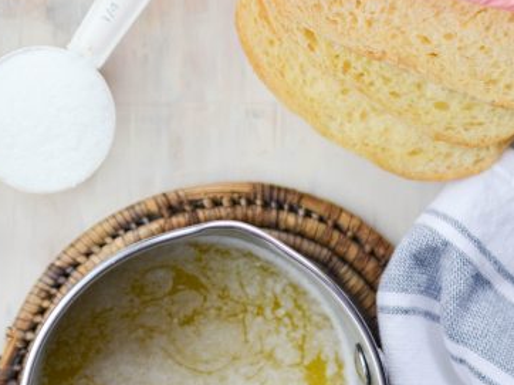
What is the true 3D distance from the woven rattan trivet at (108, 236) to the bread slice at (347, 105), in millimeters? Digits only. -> 101
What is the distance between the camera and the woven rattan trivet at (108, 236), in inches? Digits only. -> 26.7
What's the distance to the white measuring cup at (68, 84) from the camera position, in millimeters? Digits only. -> 673
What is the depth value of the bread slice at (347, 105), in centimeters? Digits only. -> 65.6
